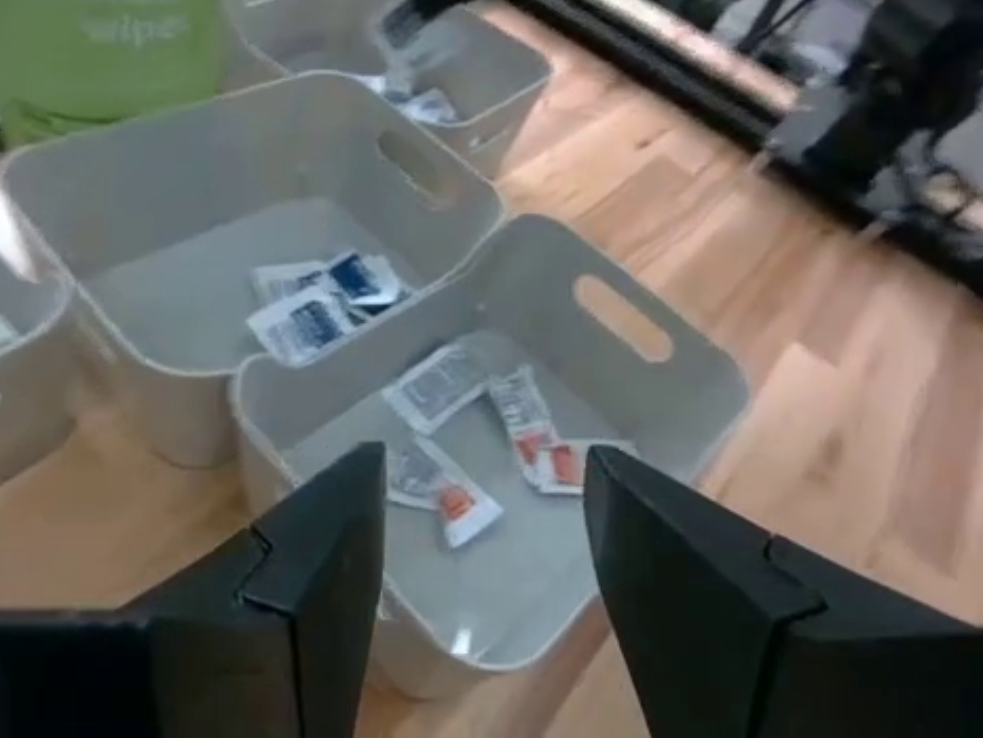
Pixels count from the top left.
Q1. What horizontal direction, left or right, takes the white packet seen at <301, 322> to the grey plastic bin seen at <485, 601> in this picture?
(1) right (2) left
A1. 1

Q2. Is the width of the thin packet seen at <442, 381> greater than 1.5 cm?
(1) No (2) Yes
A2. 2

Q3. in the photo, does the grey plastic bin seen at <485, 601> have to go down or up to get to the thin packet seen at <442, 381>?
(1) down (2) up
A3. 2

Q4. Moving the white packet seen at <301, 322> toward the grey plastic bin seen at <485, 601>: up or down, as seen in the picture?
(1) down (2) up
A4. 1

